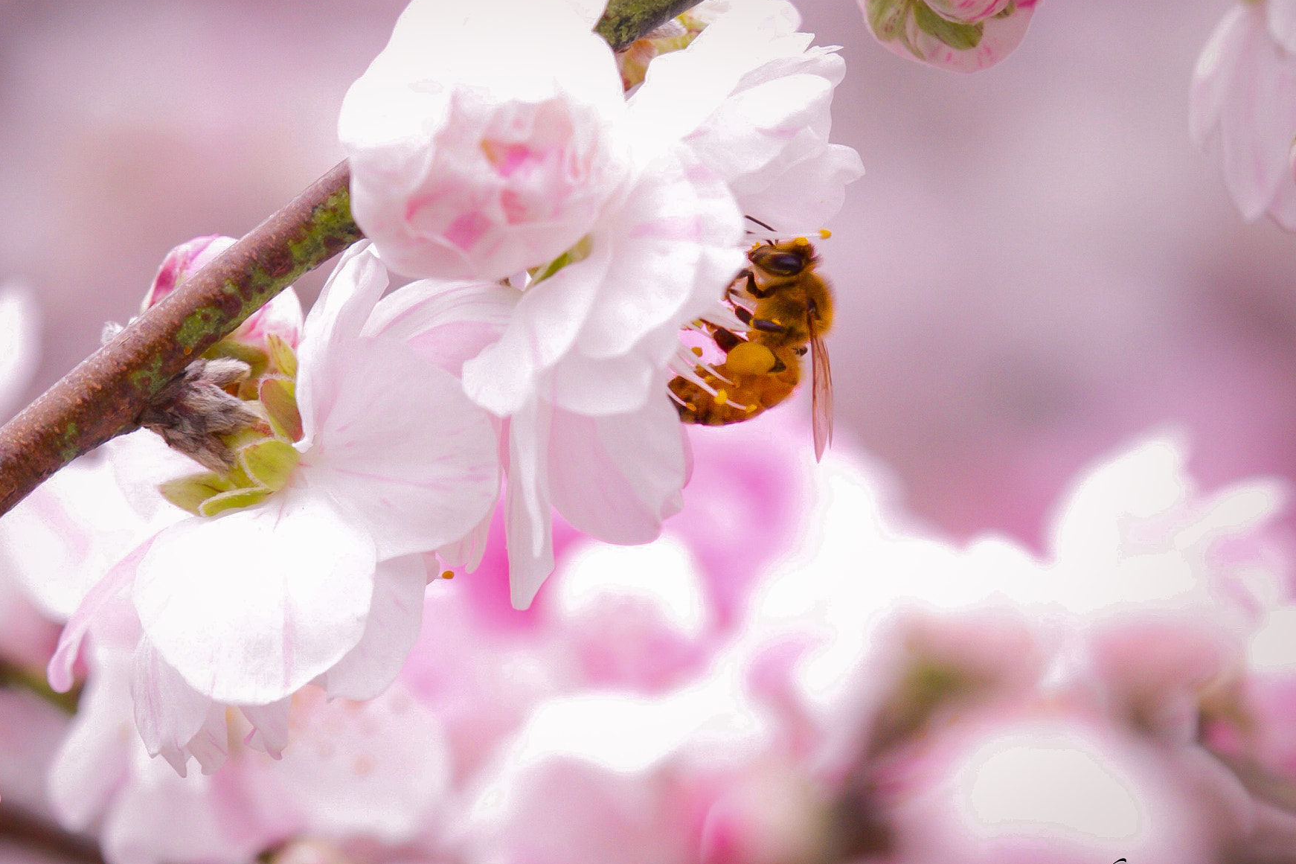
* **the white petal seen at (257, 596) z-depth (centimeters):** 7.8
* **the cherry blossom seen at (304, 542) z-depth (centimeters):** 8.1
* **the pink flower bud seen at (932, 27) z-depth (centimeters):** 9.6
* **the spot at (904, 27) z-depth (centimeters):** 9.7
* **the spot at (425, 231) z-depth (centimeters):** 7.3
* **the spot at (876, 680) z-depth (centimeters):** 14.2
